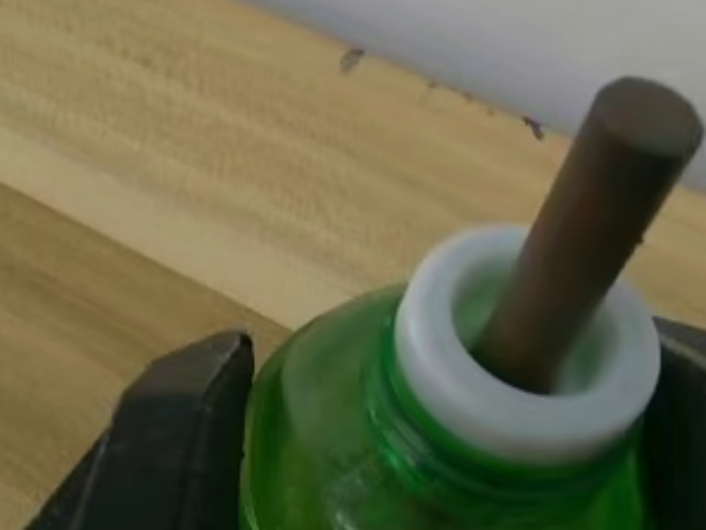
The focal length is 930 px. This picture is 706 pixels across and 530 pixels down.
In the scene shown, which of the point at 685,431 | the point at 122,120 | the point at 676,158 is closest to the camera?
the point at 676,158

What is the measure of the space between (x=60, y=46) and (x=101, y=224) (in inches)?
2.10

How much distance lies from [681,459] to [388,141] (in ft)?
0.385

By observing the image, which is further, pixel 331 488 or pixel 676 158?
pixel 331 488

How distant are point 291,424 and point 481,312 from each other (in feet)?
0.071

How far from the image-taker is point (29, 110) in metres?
0.186

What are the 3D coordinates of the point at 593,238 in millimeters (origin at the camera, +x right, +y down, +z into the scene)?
(17, -2, 66)

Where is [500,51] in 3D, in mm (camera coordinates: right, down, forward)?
(39, -55, 238)

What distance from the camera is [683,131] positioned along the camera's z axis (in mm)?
62

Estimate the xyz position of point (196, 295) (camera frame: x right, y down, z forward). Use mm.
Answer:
(-27, 6, 162)

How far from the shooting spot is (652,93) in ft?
0.213

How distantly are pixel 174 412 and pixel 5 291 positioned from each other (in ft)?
0.308

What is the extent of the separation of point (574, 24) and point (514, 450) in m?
0.171

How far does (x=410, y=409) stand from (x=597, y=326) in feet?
0.062

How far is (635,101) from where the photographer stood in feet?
0.209

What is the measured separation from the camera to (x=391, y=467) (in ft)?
0.267

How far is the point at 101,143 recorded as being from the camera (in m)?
0.182

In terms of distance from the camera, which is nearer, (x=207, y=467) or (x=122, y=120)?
(x=207, y=467)

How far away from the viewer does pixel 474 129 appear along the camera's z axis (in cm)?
19.7

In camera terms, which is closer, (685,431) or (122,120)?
(685,431)

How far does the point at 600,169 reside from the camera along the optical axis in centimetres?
6.3

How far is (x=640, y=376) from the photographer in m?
0.077

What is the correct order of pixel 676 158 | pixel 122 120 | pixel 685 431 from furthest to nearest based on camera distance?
pixel 122 120 → pixel 685 431 → pixel 676 158
